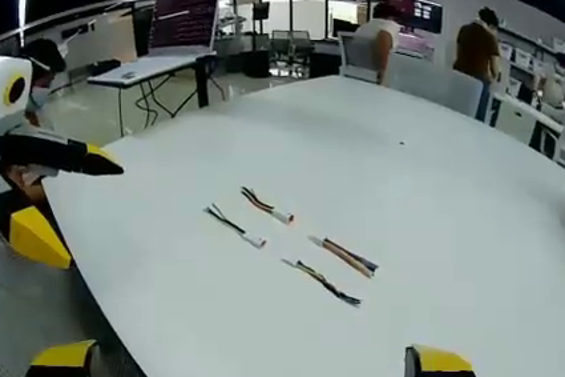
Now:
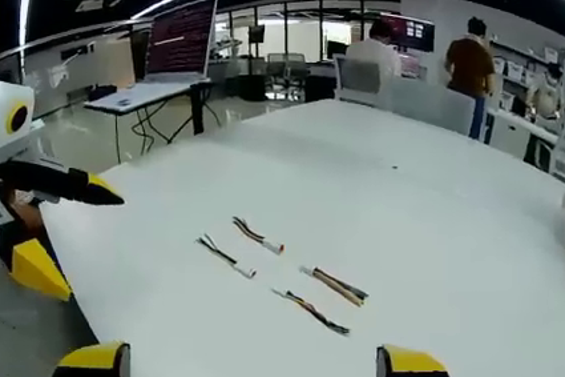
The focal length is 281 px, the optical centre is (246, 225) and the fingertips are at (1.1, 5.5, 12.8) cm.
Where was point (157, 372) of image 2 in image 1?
[160, 342]
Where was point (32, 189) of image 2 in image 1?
[31, 163]
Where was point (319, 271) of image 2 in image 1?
[328, 241]
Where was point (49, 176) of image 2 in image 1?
[48, 148]
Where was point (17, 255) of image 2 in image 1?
[15, 222]
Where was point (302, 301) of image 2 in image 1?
[312, 271]
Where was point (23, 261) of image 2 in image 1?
[21, 229]
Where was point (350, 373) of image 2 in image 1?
[361, 345]
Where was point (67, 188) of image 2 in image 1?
[66, 160]
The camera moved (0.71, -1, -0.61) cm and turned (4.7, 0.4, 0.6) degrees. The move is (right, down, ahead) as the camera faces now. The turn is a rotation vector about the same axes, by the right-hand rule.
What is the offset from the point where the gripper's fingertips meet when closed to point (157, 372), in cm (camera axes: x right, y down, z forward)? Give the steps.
In image 1: (160, 342)
Lens distortion: too large to triangulate
Estimated depth ≈ 21.6 cm
Right of the camera ≈ -7.9 cm
Down from the camera ≈ 13.0 cm
From the fingertips = (right, down, depth) − fingertips = (-7.9, 13.0, 21.6) − (1.1, 5.5, 12.8) = (-9.0, 7.5, 8.8) cm
Between the fingers? no
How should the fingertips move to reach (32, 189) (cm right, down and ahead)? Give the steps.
In image 1: (31, 163)
Lens distortion: too large to triangulate
Estimated depth ≈ 20.4 cm
Right of the camera ≈ -19.9 cm
Down from the camera ≈ -3.4 cm
From the fingertips = (right, down, depth) − fingertips = (-19.9, -3.4, 20.4) − (1.1, 5.5, 12.8) = (-21.0, -8.9, 7.6) cm
Between the fingers? no
